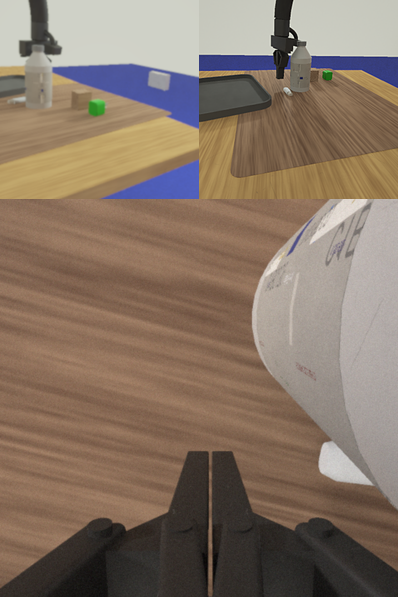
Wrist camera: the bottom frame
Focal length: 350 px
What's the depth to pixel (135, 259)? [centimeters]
12.9 cm
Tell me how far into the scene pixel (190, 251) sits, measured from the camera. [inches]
5.0 in
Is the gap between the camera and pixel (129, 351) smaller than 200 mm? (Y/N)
Y
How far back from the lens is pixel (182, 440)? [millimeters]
144 mm
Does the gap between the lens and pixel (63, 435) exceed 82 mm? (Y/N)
Y
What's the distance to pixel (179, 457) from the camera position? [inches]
5.8 in
